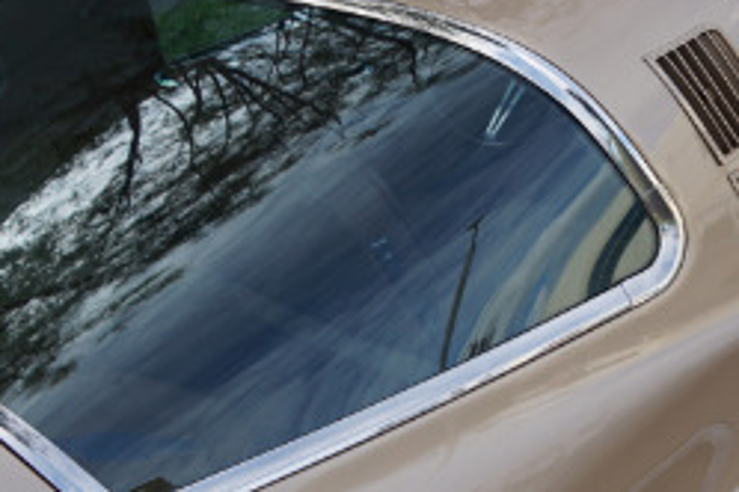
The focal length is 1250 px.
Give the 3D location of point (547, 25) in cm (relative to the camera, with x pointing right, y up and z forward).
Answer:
(25, 31, 174)

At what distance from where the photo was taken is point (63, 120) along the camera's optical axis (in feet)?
6.26

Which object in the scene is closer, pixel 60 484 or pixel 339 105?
pixel 60 484

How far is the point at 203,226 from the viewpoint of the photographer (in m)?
1.67

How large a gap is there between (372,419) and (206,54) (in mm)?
685

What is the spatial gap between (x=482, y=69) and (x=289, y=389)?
53 centimetres

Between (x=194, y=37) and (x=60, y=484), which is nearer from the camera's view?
(x=60, y=484)

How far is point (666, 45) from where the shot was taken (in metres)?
1.78

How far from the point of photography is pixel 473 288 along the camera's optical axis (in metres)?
1.59

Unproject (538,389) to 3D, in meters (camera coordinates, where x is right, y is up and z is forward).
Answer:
(0.21, -0.18, 1.52)

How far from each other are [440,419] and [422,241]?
0.26 metres

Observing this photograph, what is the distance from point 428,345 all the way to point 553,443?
194 millimetres

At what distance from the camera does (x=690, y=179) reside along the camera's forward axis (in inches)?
67.0

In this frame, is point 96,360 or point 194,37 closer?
point 96,360

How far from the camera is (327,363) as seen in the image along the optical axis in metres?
1.53

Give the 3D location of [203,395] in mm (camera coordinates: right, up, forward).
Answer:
(-189, -173, 1502)

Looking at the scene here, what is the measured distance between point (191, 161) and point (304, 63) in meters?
0.21

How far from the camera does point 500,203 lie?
5.40 ft

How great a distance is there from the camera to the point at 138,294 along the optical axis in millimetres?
1612

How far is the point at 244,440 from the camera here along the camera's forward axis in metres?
1.46

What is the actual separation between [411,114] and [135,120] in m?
0.42
